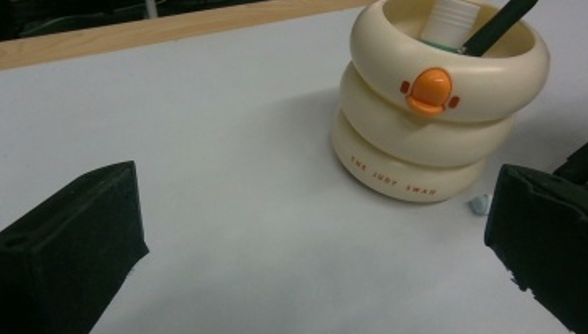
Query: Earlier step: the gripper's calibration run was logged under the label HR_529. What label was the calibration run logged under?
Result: The calibration run was logged under HR_529.
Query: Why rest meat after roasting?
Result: Resting lets the juices settle back through the meat, so less runs out when it is cut.
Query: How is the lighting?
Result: Rather dim, with soft shadows
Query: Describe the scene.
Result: A cream, ringed holder with an orange beak stands on a white surface, with a white item and a dark item inside it. Dark gripper fingers reach in from the left and right edges. A light wooden strip runs along the back.
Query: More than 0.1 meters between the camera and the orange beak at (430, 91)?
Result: yes
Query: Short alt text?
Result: Cream bird-faced holder on a white table
